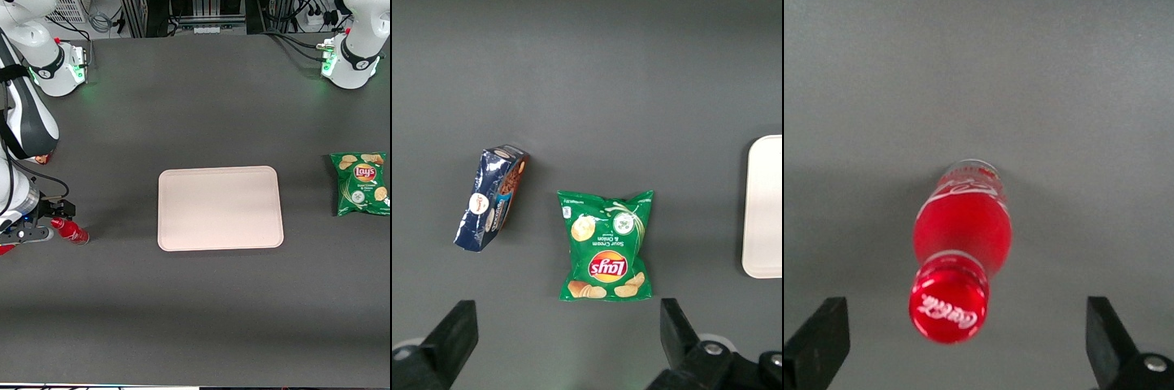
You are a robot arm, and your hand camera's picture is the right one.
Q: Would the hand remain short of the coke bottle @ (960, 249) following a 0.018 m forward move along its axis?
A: Nope
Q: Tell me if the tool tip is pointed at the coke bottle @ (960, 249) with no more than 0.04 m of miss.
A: Yep
